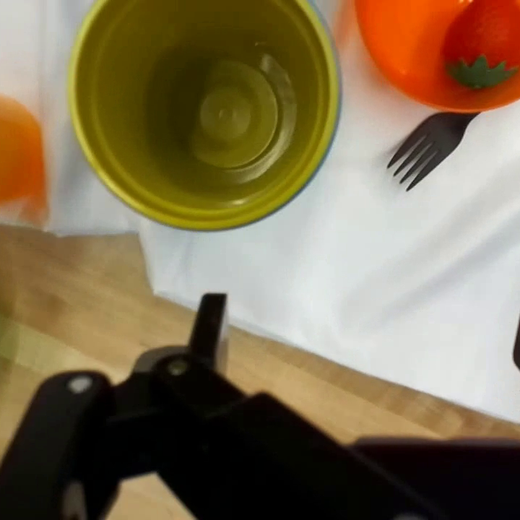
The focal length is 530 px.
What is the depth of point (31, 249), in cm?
32.9
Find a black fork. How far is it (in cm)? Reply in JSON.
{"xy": [430, 147], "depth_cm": 32.1}
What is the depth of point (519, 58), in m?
0.276
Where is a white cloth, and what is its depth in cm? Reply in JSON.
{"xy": [393, 268], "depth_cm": 33.6}
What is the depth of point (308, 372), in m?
0.350
